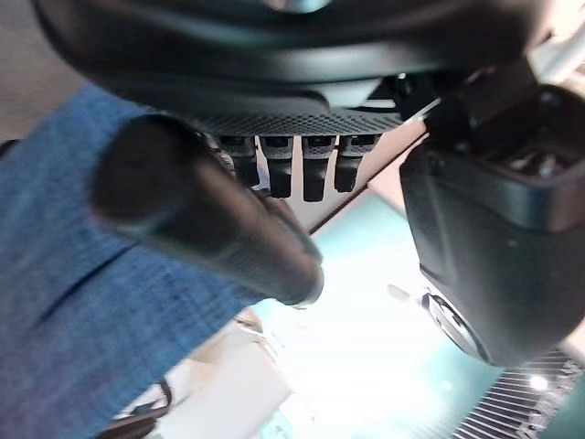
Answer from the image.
Can you see whether the surface at [237, 243] or the surface at [513, 326] is farther from the camera? Reply in plain English. Between the surface at [237, 243] and the surface at [513, 326], the more distant from the lens is the surface at [237, 243].
From where this photo was taken, how far away is the surface at [544, 27]? Reply in plain English. The scene depth at the surface at [544, 27] is 4 centimeters.
What's the distance to the surface at [204, 181] from the camera position? Reply in plain English. From the lens, the surface at [204, 181] is about 9 centimeters away.
Nearer to camera: the surface at [365, 130], or the surface at [197, 78]? Reply in plain English. For the surface at [365, 130] versus the surface at [197, 78], closer to the camera is the surface at [197, 78].
